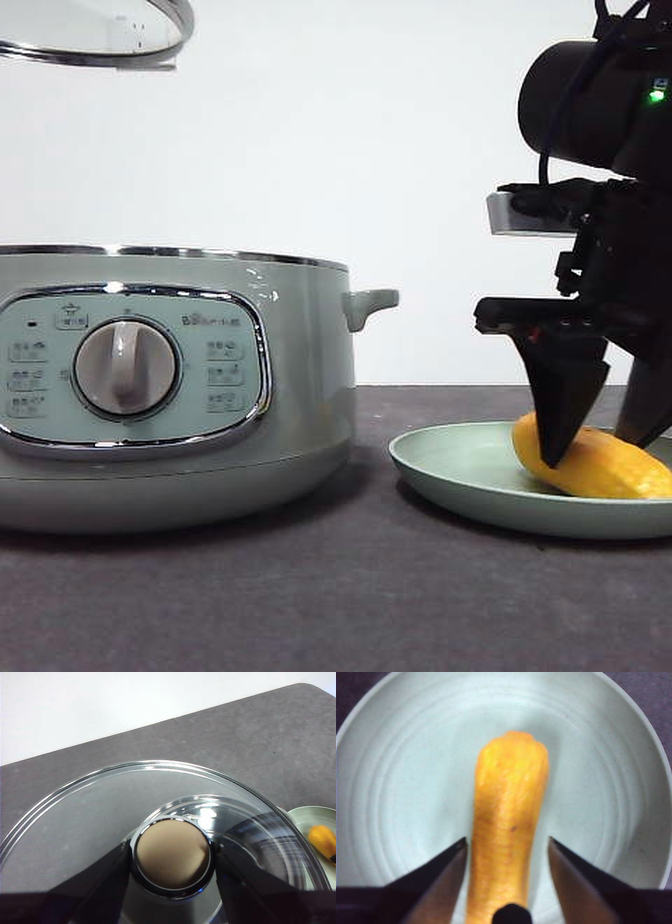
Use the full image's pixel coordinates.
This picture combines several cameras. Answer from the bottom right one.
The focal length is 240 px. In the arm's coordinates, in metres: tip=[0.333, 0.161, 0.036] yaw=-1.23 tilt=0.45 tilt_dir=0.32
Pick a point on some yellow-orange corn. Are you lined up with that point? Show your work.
Yellow-orange corn: pixel (509, 814)
Spot straight below the gripper: (508, 842)
Gap right in the picture ≈ -0.001 m
Gap up in the picture ≈ 0.016 m
Picture right, in the arm's axes = (cos(yaw), sin(yaw)) = (cos(-1.23), sin(-1.23)) = (0.334, -0.942)
Picture up, in the arm's axes = (-sin(yaw), cos(yaw)) = (0.942, 0.334)
Move = gap right * picture right + gap up * picture up = -0.001 * (0.334, -0.942) + 0.016 * (0.942, 0.334) = (0.015, 0.006) m
New position = tip + move = (0.333, 0.161) + (0.015, 0.006) = (0.348, 0.167) m
Length of the move = sqrt(0.015^2 + 0.006^2) = 0.016 m
Lined up (within 0.02 m)? 0.016 < 0.02, so yes
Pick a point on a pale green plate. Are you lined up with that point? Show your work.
Pale green plate: pixel (404, 777)
Spot straight below the gripper: (508, 842)
Gap right in the picture ≈ -0.068 m
Gap up in the picture ≈ 0.040 m
Picture right, in the arm's axes = (cos(yaw), sin(yaw)) = (cos(-1.23), sin(-1.23)) = (0.334, -0.942)
Picture up, in the arm's axes = (-sin(yaw), cos(yaw)) = (0.942, 0.334)
Move = gap right * picture right + gap up * picture up = -0.068 * (0.334, -0.942) + 0.040 * (0.942, 0.334) = (0.015, 0.077) m
New position = tip + move = (0.333, 0.161) + (0.015, 0.077) = (0.348, 0.238) m
Length of the move = sqrt(0.015^2 + 0.077^2) = 0.078 m
Lined up (within 0.02 m)? 0.078 >= 0.02, so no
